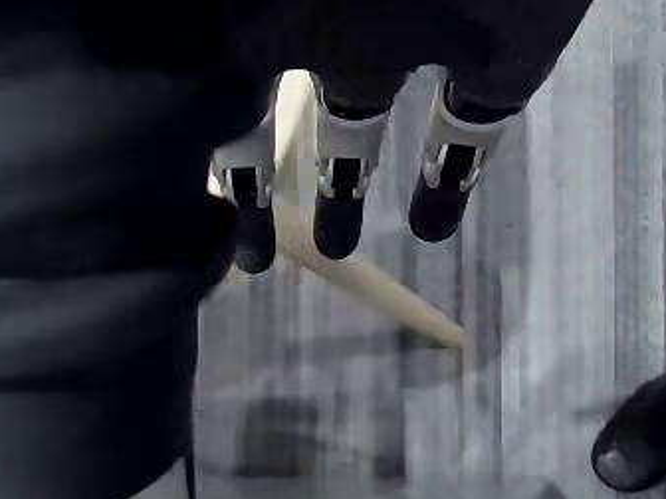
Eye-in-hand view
From this vantage point, how far off is the spot at (x=528, y=46)? No need to be exact. Tell me briefly. 4 in, roughly.
Range to the spot at (x=90, y=480)? No need to be exact. Tell me briefly. Roughly 2 in.
Along the viewing direction, how far away is the spot at (x=417, y=448)? No need to be exact. Answer in a sentence. The depth is 25 in.
how far away is the spot at (x=411, y=311) from the camera in this shot
No need to be exact. Tell me briefly. Looks like 20 in.
From where the camera sits, does the spot at (x=599, y=393) lie nearer than the spot at (x=44, y=165)? nope
At what distance from the camera does the spot at (x=599, y=490) appear? No need to be exact. Tell me briefly. Maybe 22 in.
